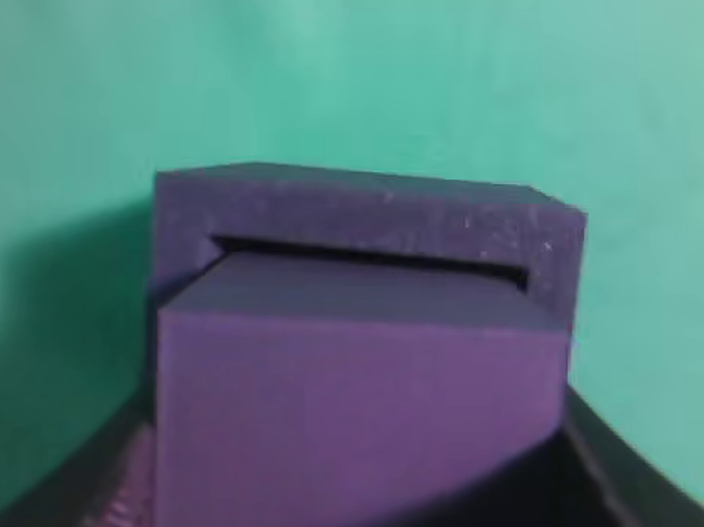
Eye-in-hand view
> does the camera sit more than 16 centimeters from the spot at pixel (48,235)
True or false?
True.
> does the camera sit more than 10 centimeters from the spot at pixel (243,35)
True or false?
True.
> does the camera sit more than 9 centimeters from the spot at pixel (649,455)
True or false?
True.
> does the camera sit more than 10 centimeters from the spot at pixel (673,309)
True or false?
True.
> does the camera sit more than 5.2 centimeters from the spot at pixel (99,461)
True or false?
True.
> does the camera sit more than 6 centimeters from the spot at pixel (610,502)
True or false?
True.
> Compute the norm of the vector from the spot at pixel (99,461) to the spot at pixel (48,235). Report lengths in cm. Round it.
16
